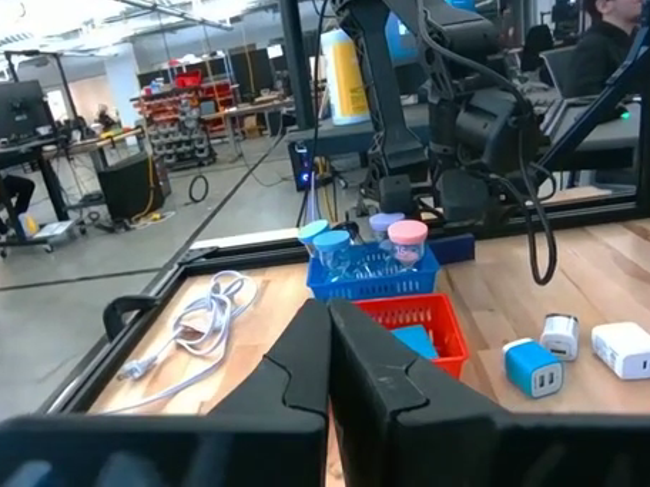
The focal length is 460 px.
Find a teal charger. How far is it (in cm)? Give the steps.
Pixel: (532, 365)
Endpoints: (514, 384), (548, 351)
Span in pixels = sqrt((548 - 514)**2 + (384 - 351)**2) = 47 px
Actual span ~ 3.9 cm
Distance from the camera = focal length * actual span / span in pixels = 460 * 3.9 / 47 = 38.2 cm
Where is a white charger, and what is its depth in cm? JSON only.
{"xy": [633, 353], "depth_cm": 36.9}
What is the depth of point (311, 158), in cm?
111.6
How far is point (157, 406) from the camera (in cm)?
46.3
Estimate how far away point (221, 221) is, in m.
3.780
